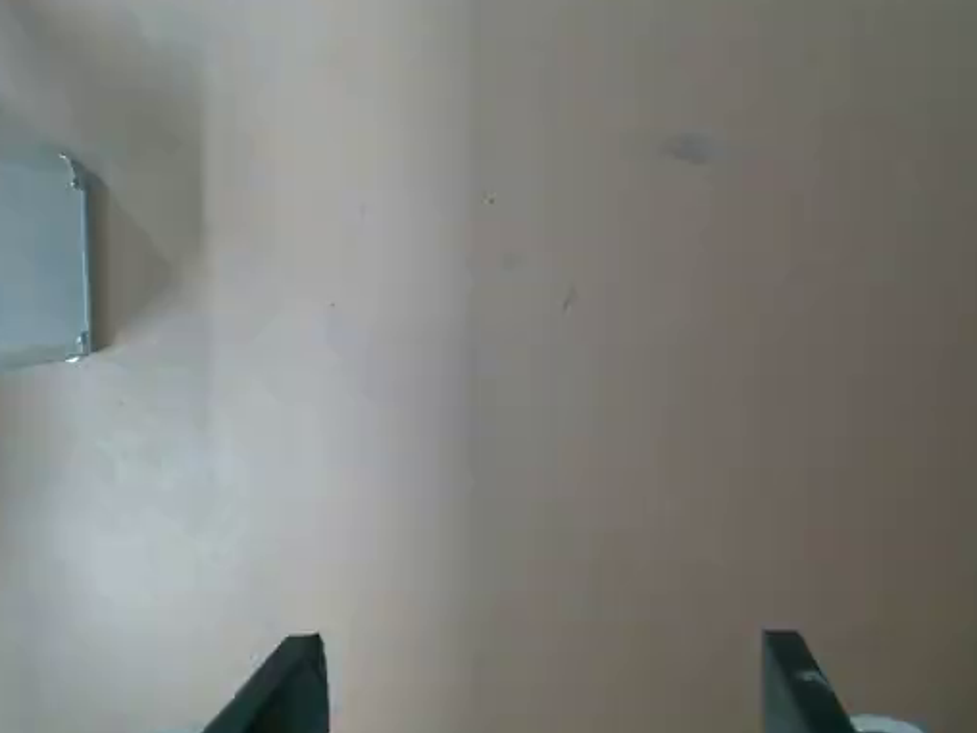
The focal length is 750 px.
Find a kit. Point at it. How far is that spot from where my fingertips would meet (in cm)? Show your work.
Where the fingertips would meet: at (550, 639), depth ~ 15.6 cm
Kit: at (29, 262), depth ~ 53.2 cm
Forward = object depth - fingertip depth = 53.2 - 15.6 = 37.6 cm
Right of the fingertips ~ -39.6 cm
Down from the fingertips ~ -13.8 cm
Straight-line distance = sqrt(forward**2 + right**2 + down**2) = sqrt(37.6**2 + (-39.6)**2 + (-13.8)**2) = 56.3 cm
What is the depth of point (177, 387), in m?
0.616
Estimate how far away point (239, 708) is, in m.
0.109
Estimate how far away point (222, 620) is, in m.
0.641
